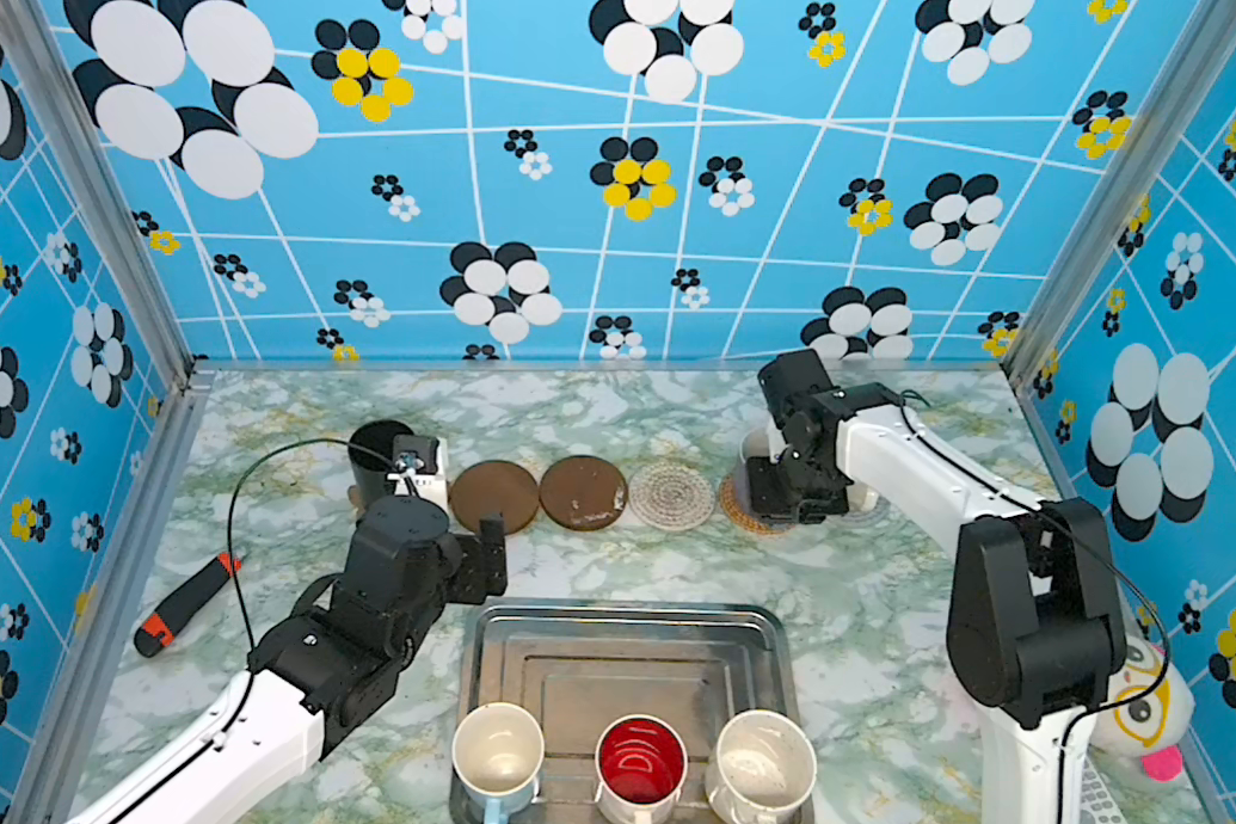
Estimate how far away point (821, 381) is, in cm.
83.9
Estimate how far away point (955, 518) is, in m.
0.610
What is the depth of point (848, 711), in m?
0.917
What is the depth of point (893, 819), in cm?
84.8
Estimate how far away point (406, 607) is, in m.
0.618
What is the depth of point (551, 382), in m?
1.220
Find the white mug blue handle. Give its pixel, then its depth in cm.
(500, 748), 87.1 cm
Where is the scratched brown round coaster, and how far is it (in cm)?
(582, 492), 108.4 cm
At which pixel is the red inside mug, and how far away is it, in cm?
(644, 760), 86.3 cm
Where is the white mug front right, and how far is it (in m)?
(762, 767), 0.865 m
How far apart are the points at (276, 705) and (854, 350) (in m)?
0.986
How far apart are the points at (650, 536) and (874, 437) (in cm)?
39.3
